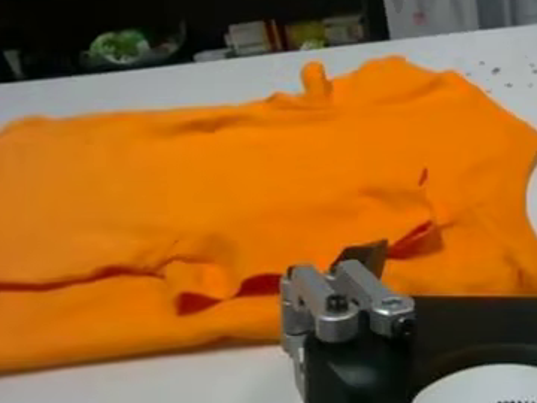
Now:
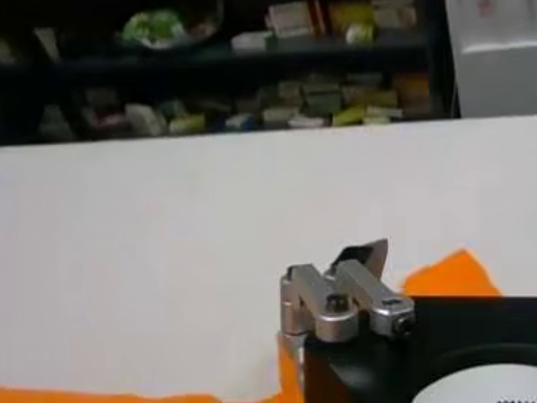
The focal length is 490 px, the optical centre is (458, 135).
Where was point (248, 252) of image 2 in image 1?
[224, 102]
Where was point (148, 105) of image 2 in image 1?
hidden
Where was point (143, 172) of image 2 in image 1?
[143, 82]
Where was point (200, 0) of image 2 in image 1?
[164, 25]
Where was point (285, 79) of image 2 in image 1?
hidden
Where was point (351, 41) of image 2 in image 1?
hidden
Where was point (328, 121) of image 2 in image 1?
hidden
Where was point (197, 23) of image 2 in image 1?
[161, 42]
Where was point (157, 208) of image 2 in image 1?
[157, 94]
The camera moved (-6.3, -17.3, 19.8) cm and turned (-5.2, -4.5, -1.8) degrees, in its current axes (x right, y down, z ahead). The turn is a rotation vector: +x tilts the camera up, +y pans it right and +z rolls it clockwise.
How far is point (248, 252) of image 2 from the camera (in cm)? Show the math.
Match in image 1: (224, 102)
Lens distortion: small
With the camera's turn undone = (224, 102) rotated by (5.2, 4.5, 1.8) degrees = (269, 52)
Parallax in y = 52 - 252 = -200 px
Pixels from centre = 52 - 135 = -83 px
Depth = (focal length * move down - pixels from centre * move ahead) / parallax = (490 * (-17.3) - (-83) * 19.8) / (-200) = (-8477 - (-1643.4)) / (-200) = -6833.6 / (-200) = 34.2 cm
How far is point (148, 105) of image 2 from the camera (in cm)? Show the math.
Match in image 1: hidden, so can't triangulate
Depth: about 197.9 cm
